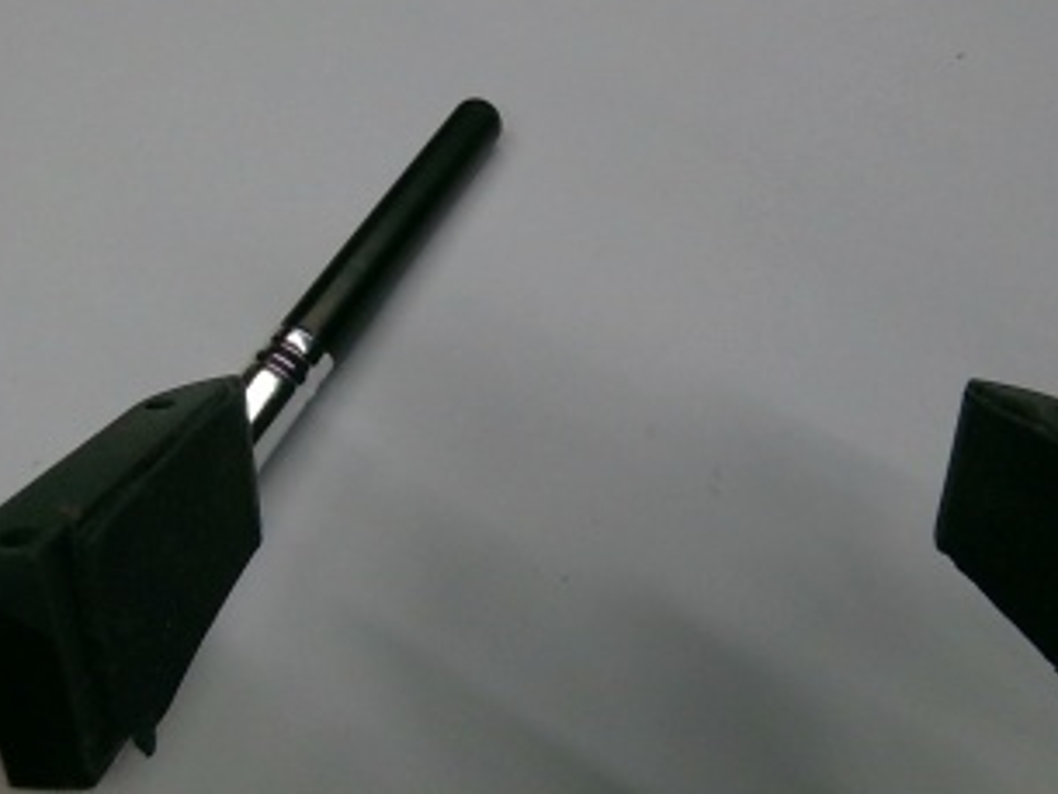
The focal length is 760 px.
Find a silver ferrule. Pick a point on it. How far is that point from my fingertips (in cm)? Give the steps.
Where the fingertips would meet: pixel (588, 421), depth ≈ 11.2 cm
Silver ferrule: pixel (289, 369), depth ≈ 13.1 cm
Ahead = object depth - fingertip depth = 13.1 - 11.2 = 1.9 cm
Right of the fingertips ≈ -5.0 cm
Down from the fingertips ≈ -0.8 cm
Straight-line distance = √(ahead² + right² + down²) = √(1.9² + (-5.0)² + (-0.8)²) = 5.4 cm
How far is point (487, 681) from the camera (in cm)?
11.8
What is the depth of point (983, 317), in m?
0.16
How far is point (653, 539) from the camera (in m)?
0.13
